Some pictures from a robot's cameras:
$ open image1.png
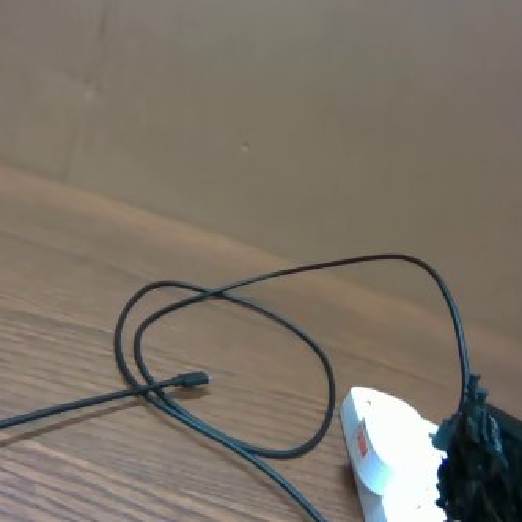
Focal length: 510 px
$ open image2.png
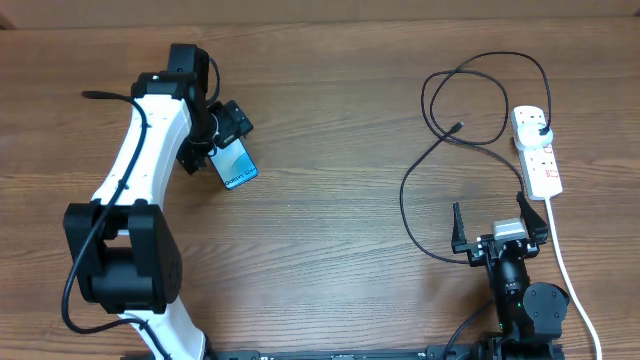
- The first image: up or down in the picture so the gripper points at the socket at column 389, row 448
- Down
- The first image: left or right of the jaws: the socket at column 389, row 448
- Right
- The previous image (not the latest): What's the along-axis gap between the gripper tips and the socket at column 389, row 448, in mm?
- About 160 mm
